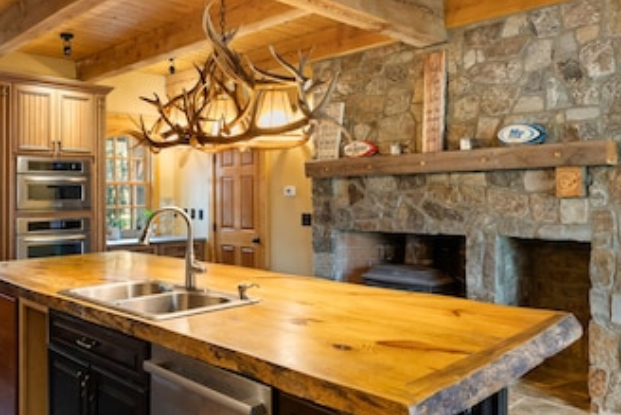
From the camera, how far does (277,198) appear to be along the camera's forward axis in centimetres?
588

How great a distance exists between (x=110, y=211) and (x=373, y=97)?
3188mm

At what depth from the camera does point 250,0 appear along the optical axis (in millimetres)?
3763

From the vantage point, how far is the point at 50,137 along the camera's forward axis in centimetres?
475

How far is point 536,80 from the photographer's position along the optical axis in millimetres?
4006

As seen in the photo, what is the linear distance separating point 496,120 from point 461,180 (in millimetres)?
477

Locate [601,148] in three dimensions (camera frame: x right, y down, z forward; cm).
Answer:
(166, -35, 364)

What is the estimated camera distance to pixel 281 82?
2791 mm

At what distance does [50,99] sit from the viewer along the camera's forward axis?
475 cm

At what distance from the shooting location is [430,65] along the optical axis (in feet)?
14.4

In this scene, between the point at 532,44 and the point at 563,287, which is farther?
the point at 563,287

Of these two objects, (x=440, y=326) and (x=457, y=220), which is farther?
(x=457, y=220)

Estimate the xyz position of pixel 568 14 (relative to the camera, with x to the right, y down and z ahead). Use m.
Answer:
(1.60, -1.23, 3.86)

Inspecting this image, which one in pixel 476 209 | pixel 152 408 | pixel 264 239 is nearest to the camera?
pixel 152 408

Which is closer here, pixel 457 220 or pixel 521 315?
pixel 521 315

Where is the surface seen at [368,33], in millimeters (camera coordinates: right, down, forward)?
(427, -1368, 4523)

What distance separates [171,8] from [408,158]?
2077mm

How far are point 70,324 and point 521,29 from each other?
3.41 meters

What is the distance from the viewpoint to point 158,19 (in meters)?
4.33

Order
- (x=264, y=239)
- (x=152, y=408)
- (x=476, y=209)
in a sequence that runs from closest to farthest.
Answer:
(x=152, y=408), (x=476, y=209), (x=264, y=239)

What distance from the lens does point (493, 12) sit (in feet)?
13.2

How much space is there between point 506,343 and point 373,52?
3371 mm

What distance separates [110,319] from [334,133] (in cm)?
315
